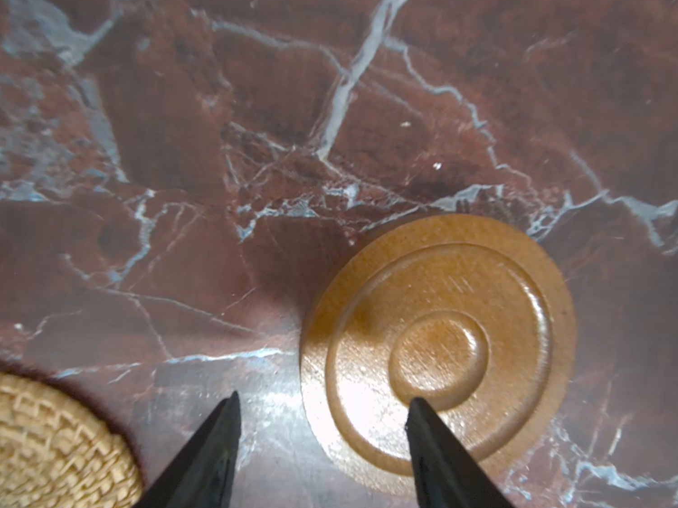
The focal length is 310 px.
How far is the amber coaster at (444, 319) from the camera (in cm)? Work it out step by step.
Physical span ≈ 10.7 cm
Edge pixels: (302, 383), (574, 318)
Span in the image = √((574 − 302)² + (383 − 318)²) = 280 px
Distance from the camera = focal length × physical span ÷ span in the image = 310 × 10.7 ÷ 280 = 11.8 cm
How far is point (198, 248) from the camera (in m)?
0.108
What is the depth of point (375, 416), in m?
0.119
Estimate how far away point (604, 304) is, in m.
0.132
